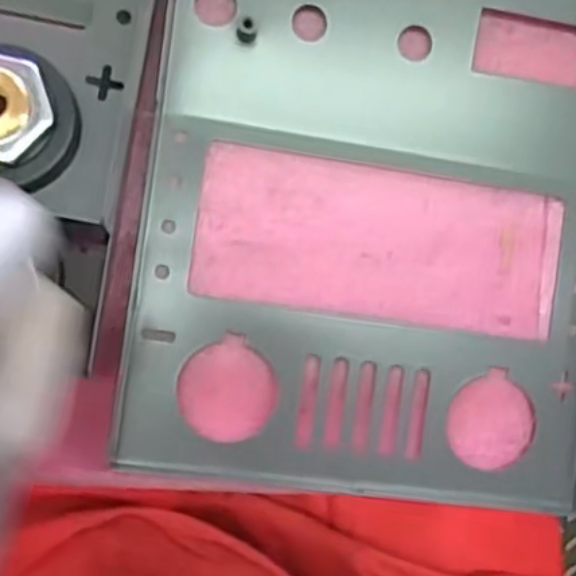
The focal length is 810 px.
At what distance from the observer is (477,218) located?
0.26 metres

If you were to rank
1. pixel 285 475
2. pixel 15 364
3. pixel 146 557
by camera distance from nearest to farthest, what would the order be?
pixel 15 364 → pixel 285 475 → pixel 146 557

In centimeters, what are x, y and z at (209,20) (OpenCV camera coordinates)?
(-2.4, -8.2, 25.5)

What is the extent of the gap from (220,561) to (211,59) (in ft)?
0.91

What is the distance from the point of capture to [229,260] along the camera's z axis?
0.836 ft

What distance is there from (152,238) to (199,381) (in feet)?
0.15

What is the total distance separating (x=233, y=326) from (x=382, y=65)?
9.5cm

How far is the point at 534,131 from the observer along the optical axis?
266 millimetres

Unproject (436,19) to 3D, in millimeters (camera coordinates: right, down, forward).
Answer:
(48, -85, 259)

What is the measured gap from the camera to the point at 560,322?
263 mm

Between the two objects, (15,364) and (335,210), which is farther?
(335,210)

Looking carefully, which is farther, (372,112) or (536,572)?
(536,572)

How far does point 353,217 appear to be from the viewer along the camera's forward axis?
25.9cm

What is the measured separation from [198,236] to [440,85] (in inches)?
3.62

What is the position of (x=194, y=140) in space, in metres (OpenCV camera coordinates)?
(-0.029, -0.046, 0.255)

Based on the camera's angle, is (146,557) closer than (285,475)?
No

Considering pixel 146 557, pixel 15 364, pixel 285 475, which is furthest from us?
pixel 146 557

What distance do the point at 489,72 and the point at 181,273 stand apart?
0.392 feet

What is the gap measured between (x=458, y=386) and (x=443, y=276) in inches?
1.43

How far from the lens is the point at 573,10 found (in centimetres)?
26.4

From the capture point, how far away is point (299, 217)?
258 millimetres

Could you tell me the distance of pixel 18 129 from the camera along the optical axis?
207mm

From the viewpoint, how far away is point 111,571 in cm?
42.8
